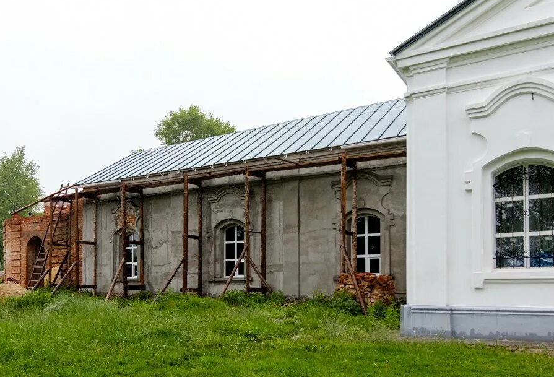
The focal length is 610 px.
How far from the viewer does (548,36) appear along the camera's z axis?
29.8ft

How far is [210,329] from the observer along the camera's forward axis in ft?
32.9

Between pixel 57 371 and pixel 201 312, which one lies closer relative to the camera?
pixel 57 371

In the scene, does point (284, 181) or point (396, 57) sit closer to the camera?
point (396, 57)

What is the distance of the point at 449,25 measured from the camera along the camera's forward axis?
385 inches

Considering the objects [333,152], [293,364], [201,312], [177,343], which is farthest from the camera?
[333,152]

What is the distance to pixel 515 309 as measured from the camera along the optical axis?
8.91 meters

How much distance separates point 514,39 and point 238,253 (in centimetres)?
947

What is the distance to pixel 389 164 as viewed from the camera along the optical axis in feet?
44.9

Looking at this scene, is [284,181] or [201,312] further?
[284,181]

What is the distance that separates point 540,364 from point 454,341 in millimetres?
1905

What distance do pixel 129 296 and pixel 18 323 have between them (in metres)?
6.70

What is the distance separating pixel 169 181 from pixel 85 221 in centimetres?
463

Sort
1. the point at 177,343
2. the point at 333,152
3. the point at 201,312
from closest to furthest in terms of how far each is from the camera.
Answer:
the point at 177,343, the point at 201,312, the point at 333,152

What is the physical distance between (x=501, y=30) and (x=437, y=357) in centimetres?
508

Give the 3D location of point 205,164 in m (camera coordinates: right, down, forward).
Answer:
(-1.98, -0.65, 16.97)

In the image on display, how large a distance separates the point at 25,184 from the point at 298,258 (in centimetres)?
3751

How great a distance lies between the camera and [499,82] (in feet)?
31.1

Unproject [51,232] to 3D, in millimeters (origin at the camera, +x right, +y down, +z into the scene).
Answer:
(-7032, 1368, 18921)

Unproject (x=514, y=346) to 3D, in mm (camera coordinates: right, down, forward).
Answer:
(3234, 2162, 8313)

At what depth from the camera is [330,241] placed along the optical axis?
14461 millimetres

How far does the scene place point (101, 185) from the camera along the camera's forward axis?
19.3 metres

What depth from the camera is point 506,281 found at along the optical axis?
907 centimetres
